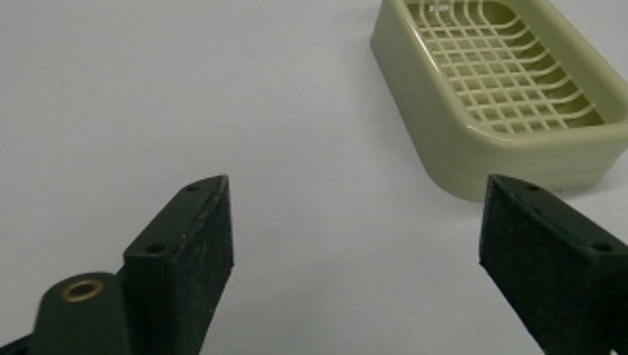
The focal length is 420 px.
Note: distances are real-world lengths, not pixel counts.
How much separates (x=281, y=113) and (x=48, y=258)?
4.25 inches

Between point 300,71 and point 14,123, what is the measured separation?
0.427ft

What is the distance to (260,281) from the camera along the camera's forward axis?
14.3 centimetres

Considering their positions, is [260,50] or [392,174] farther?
[260,50]

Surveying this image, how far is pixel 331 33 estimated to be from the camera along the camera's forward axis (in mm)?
232

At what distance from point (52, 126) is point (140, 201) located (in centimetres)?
5.8

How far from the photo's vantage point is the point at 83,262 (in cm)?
14.2

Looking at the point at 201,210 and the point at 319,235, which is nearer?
the point at 201,210

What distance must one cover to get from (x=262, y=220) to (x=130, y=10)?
158 millimetres

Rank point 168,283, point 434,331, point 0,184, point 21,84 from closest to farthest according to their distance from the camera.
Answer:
point 168,283, point 434,331, point 0,184, point 21,84

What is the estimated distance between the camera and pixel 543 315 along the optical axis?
7.9 centimetres

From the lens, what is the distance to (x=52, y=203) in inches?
6.10

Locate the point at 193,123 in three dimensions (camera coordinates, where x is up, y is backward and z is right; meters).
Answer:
(0.024, -0.185, -0.054)

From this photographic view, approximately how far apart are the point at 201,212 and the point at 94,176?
105 mm

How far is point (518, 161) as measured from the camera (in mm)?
154

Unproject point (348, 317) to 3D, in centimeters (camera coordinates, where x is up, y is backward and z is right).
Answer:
(-4.7, -13.7, 1.1)

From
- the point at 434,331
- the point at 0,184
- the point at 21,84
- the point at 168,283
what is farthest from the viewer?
the point at 21,84

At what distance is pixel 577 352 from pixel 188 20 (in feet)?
0.76

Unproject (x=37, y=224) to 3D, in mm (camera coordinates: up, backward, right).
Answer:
(-17, -150, -100)

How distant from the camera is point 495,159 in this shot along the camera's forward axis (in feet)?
0.50

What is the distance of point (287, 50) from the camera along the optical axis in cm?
22.1

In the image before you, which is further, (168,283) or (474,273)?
(474,273)

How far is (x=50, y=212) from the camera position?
153 mm
